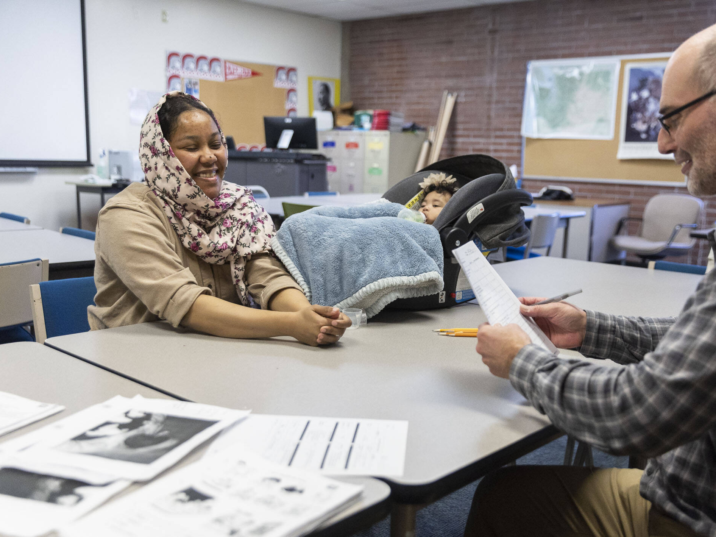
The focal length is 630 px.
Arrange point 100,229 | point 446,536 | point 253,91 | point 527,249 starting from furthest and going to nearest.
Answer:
point 253,91, point 527,249, point 446,536, point 100,229

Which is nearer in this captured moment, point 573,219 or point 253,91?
point 573,219

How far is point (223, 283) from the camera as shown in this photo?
69.6 inches

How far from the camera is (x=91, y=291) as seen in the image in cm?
189

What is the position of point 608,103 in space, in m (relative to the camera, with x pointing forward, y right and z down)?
(6.93, 2.76, -1.82)

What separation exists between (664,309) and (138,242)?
155cm

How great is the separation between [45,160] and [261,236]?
5.60 m

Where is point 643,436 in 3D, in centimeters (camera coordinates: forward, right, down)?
(88, 40, 24)

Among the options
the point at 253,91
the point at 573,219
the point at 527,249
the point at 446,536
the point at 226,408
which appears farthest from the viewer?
the point at 253,91

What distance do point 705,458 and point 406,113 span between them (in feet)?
26.4

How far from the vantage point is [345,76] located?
918 cm

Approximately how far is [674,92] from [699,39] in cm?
9

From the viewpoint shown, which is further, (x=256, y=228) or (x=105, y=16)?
(x=105, y=16)

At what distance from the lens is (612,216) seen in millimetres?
6502

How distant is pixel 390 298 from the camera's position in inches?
64.5

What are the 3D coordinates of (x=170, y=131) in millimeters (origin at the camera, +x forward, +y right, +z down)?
(1639, -484, -353)

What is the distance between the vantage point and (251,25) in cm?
801

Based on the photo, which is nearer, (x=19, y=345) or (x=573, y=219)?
(x=19, y=345)

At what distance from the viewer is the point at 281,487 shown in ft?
2.68

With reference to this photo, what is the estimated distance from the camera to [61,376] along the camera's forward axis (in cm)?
124

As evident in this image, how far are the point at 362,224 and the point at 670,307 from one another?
1.05 m

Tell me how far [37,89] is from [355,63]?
4372 millimetres

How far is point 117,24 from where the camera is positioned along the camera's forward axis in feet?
22.3
